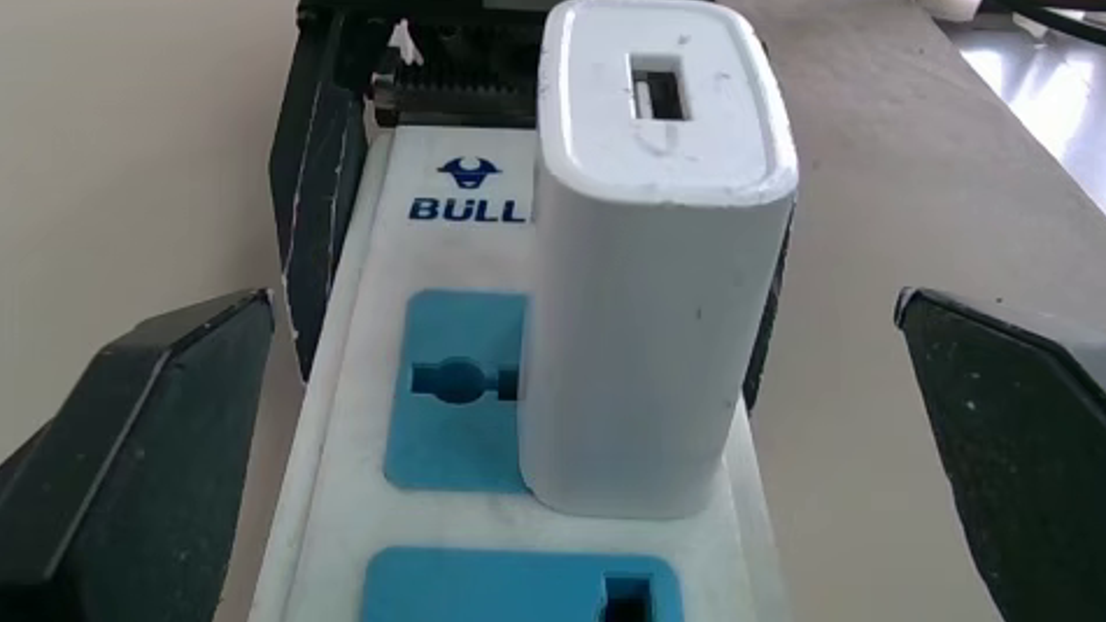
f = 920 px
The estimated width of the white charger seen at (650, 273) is 2.3 cm.
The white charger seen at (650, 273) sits 8.6 cm from the camera.
